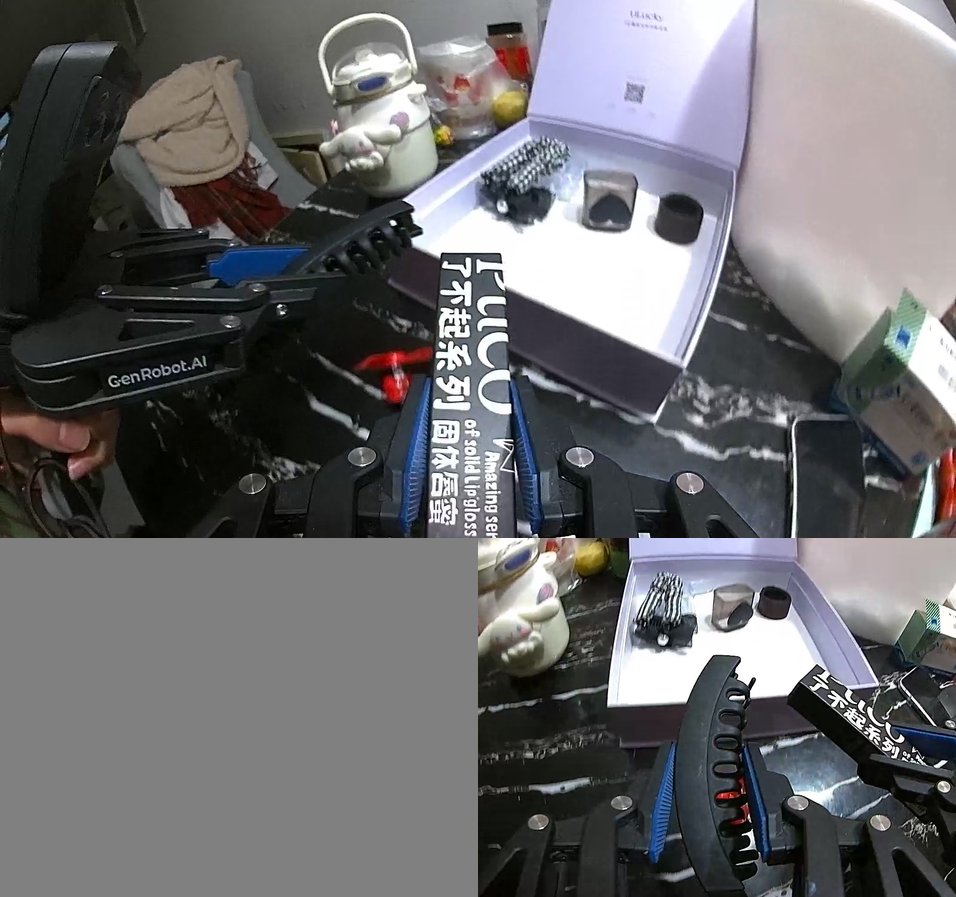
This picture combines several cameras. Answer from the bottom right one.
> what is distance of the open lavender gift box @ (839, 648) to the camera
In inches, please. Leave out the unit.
10.5
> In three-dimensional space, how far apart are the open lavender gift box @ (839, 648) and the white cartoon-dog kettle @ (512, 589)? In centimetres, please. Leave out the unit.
31.6
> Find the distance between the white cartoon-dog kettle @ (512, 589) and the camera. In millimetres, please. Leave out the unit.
186
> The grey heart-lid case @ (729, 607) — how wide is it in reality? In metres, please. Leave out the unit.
0.046
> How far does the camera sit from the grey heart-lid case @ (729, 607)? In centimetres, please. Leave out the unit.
29.4
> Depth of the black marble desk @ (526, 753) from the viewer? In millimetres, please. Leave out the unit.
210
